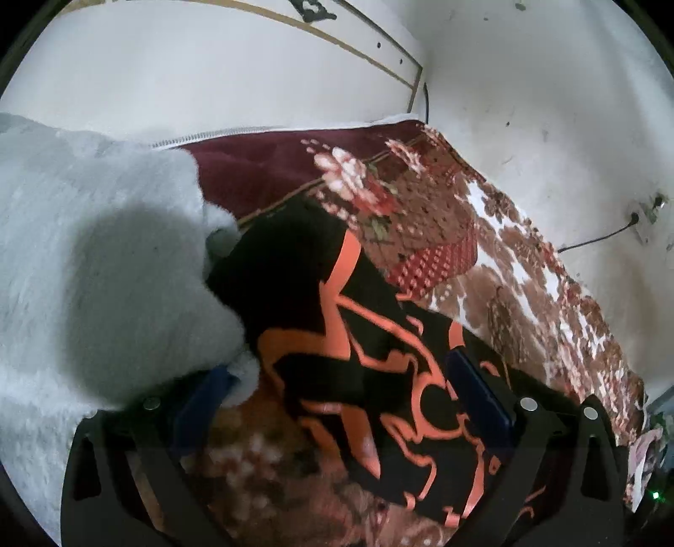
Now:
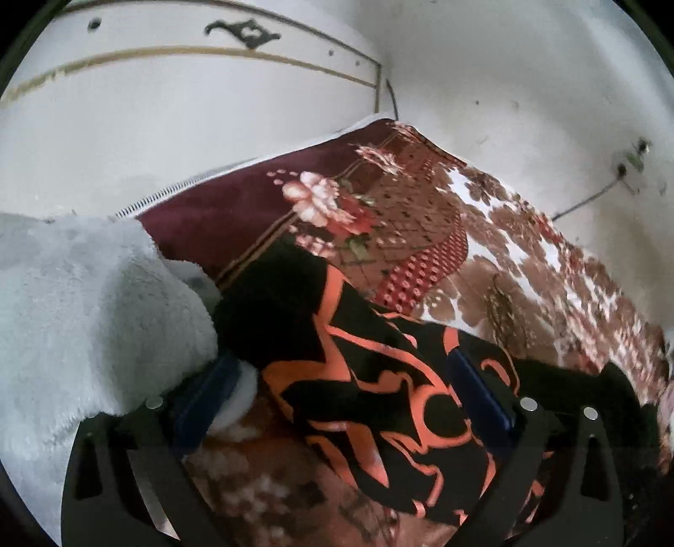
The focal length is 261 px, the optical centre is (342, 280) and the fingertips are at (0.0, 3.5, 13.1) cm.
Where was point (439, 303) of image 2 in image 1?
[447, 298]
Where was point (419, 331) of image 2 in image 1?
[427, 319]
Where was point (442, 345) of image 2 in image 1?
[446, 337]
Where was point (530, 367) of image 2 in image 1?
[522, 378]
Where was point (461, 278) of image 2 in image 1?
[468, 281]
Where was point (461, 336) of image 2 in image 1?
[464, 332]
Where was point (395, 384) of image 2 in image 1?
[402, 363]
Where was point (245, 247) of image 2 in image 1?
[273, 200]
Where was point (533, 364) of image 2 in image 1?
[525, 376]
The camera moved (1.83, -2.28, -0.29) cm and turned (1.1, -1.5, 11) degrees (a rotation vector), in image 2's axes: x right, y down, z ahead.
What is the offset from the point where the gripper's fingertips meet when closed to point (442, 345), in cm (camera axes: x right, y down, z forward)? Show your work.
In image 1: (446, 337)
Lens distortion: too large to triangulate
Estimated depth ≈ 21.1 cm
Right of the camera ≈ 8.7 cm
Down from the camera ≈ 5.7 cm
From the fingertips = (right, down, depth) - fingertips = (8.7, 5.7, 21.1) - (0.0, 3.5, 13.1) = (8.7, 2.2, 8.0) cm
Between the fingers? no
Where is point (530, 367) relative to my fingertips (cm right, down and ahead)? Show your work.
In image 1: (522, 378)
Lens distortion: too large to triangulate
Estimated depth ≈ 23.5 cm
Right of the camera ≈ 22.0 cm
Down from the camera ≈ 10.3 cm
From the fingertips = (right, down, depth) - fingertips = (22.0, 10.3, 23.5) - (0.0, 3.5, 13.1) = (22.0, 6.8, 10.4) cm
Between the fingers? no
